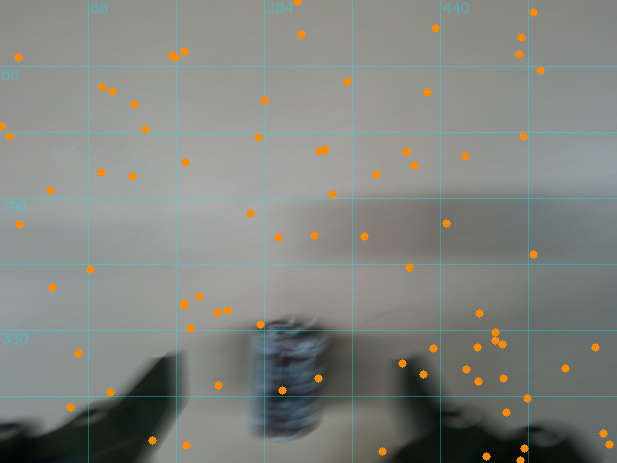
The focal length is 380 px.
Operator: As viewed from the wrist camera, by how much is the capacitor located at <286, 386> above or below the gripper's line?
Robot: Down: 0.3 cm.
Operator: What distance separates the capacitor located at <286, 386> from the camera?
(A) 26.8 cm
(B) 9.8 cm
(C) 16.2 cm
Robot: (C)
